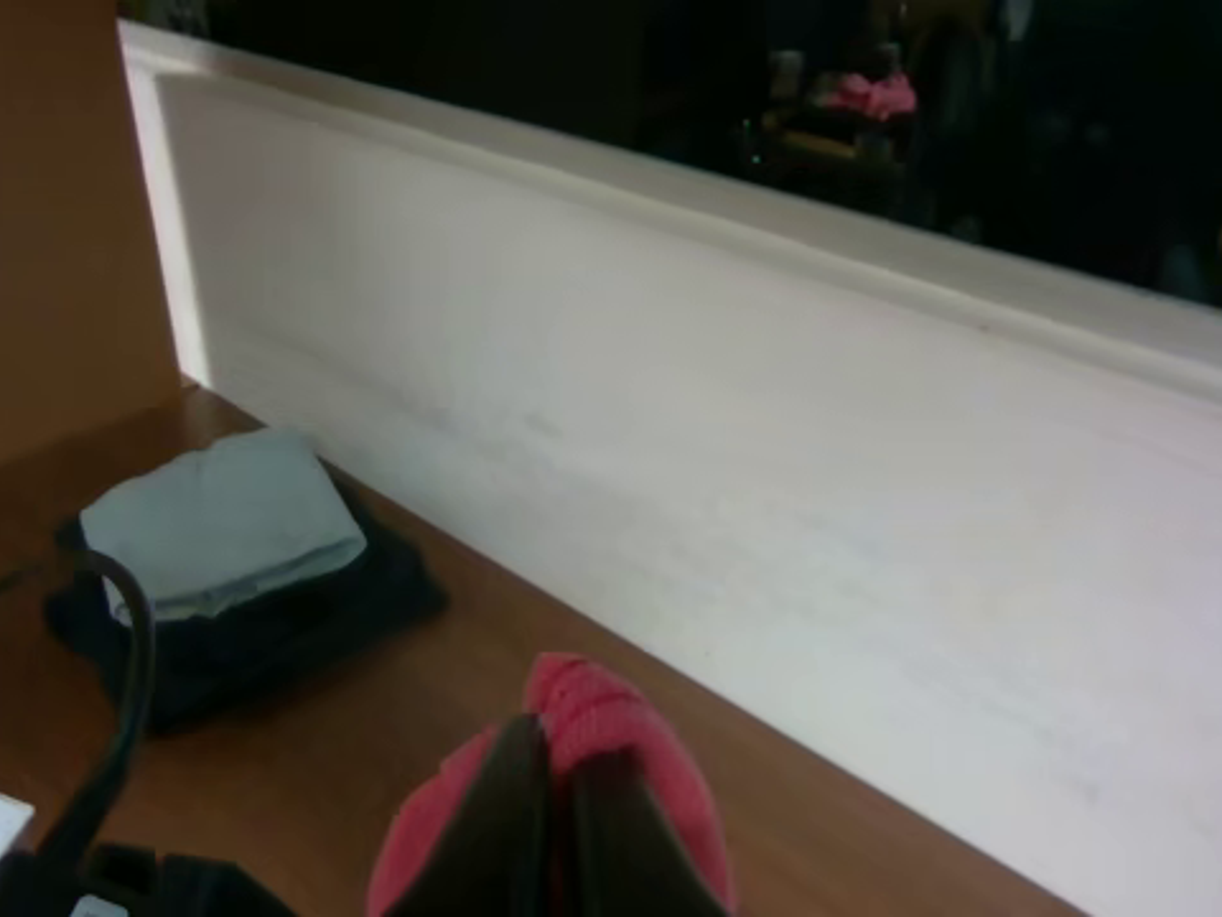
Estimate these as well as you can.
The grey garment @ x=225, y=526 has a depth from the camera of 69.8cm.
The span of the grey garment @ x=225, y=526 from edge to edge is 17.7cm.
